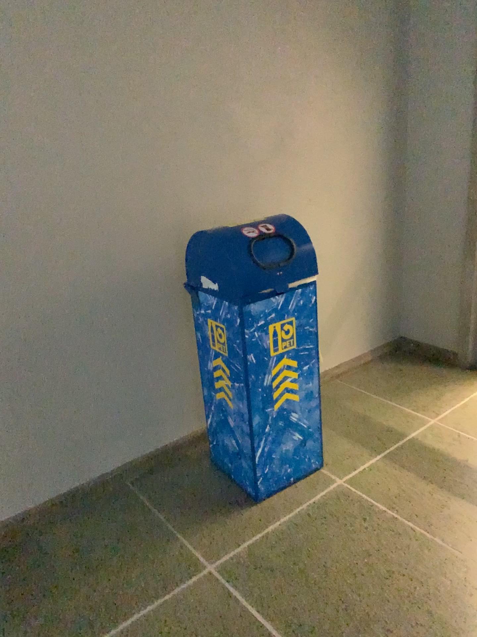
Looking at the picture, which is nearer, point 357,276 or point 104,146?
point 104,146

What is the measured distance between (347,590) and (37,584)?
106 centimetres

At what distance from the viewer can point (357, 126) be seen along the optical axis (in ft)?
9.16

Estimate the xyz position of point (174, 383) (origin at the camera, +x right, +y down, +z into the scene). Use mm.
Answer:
(-290, 327, 2422)

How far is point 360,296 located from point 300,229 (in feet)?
3.86

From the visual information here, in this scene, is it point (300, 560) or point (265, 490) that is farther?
point (265, 490)

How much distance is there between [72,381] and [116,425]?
32 cm

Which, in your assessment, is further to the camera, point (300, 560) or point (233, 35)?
point (233, 35)

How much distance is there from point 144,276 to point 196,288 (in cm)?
29

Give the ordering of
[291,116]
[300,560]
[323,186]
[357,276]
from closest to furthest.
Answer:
1. [300,560]
2. [291,116]
3. [323,186]
4. [357,276]

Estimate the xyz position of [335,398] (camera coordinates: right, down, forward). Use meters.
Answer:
(0.53, 0.47, 2.87)

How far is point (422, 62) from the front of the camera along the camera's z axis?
281cm

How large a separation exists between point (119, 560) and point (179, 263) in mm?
1182

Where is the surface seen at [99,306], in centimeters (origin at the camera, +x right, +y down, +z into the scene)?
(-55, -2, 212)

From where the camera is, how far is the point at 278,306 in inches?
76.5

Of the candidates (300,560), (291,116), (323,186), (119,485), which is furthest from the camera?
(323,186)

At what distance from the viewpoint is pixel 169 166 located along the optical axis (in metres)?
2.17

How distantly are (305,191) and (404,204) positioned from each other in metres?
0.79

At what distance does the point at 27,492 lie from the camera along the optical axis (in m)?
2.10

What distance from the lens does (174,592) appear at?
1.76m

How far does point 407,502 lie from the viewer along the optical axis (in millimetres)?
2062

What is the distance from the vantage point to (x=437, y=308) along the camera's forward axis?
10.4 ft

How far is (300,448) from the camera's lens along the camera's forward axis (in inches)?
85.7
